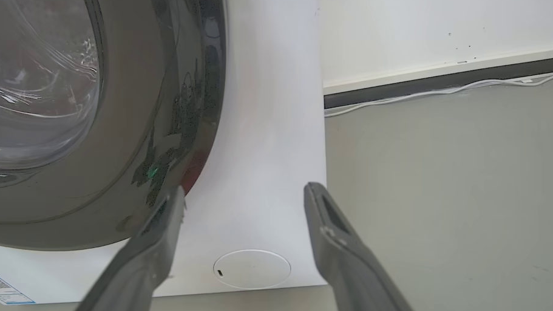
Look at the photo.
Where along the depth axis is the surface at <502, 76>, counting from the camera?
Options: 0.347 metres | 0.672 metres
0.672 metres
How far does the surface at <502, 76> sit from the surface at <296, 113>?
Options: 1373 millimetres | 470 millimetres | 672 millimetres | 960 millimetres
672 millimetres
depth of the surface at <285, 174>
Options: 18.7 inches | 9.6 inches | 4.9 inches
9.6 inches
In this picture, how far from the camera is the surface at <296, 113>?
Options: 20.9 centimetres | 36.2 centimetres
20.9 centimetres
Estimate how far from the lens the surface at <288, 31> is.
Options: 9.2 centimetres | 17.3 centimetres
17.3 centimetres
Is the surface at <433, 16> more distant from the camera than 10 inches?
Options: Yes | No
Yes
